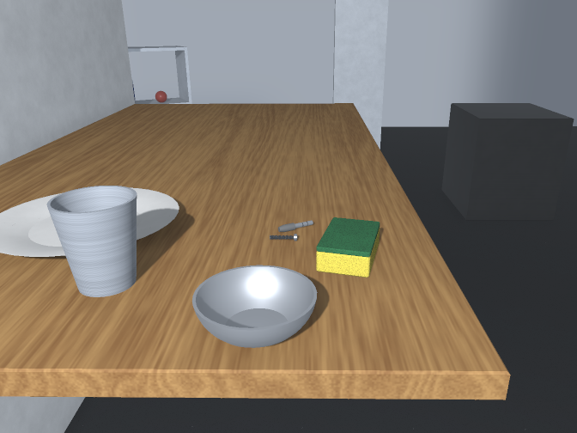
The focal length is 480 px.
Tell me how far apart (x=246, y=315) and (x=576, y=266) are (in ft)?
6.794

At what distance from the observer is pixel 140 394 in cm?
41.4

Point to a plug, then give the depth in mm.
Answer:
[294,226], 668 mm

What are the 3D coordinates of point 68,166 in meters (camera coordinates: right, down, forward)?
(-0.451, -0.103, 1.000)

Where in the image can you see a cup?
(98, 237)

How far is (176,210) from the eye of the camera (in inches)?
27.84

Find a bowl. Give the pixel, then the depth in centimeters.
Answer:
(254, 304), 48.4 centimeters

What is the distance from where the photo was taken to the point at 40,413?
3.830ft

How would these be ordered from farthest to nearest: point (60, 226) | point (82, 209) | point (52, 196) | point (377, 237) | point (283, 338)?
point (52, 196) > point (377, 237) > point (82, 209) > point (60, 226) > point (283, 338)

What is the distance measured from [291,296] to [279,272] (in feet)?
0.091

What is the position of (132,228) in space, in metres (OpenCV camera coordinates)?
(-0.164, 0.013, 0.512)

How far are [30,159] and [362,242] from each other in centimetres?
82.8

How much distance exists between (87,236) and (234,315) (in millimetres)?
165

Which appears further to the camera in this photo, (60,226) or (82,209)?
(82,209)

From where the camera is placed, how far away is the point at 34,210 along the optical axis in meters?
0.730

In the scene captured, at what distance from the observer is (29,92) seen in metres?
1.121

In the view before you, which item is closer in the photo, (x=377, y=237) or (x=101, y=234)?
(x=101, y=234)

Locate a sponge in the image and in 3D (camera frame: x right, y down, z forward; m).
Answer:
[348, 247], at (0.068, 0.036, 0.544)

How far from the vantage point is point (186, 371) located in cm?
40.4

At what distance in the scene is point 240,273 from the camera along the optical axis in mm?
489

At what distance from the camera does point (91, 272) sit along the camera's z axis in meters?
0.500
